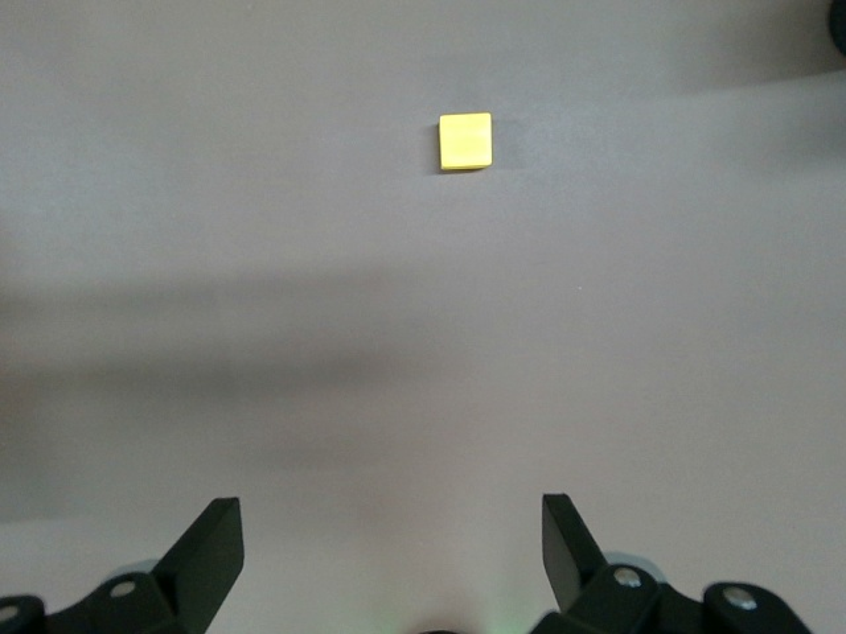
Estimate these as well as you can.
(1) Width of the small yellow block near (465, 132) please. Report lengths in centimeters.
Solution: Approximately 4.9 centimeters.
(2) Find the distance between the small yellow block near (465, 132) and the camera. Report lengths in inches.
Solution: 19.6 inches or so.
